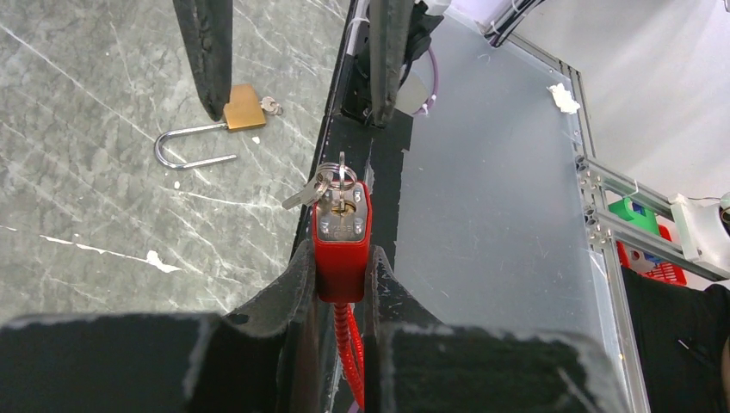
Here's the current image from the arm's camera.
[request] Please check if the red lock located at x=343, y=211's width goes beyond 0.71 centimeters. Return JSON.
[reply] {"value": true}
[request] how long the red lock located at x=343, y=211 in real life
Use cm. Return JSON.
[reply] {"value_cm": 4.0}
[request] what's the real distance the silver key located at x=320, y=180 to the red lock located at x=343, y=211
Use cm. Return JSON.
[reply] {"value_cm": 1.3}
